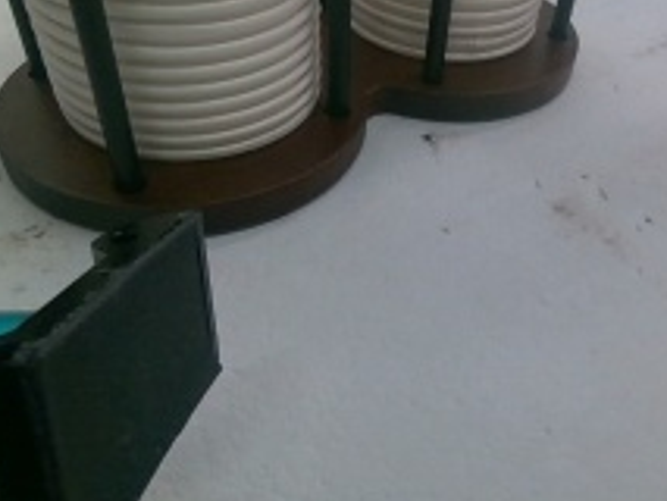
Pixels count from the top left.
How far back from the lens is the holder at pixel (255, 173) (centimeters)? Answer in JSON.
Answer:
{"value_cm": 18.9}
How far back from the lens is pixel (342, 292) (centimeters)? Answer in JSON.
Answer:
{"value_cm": 17.3}
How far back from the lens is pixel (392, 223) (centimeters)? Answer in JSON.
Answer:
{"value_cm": 19.1}
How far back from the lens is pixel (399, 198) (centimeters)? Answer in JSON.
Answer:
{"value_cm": 19.9}
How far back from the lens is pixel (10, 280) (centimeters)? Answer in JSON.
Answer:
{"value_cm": 17.7}
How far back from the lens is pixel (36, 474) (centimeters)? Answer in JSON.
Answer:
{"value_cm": 6.9}
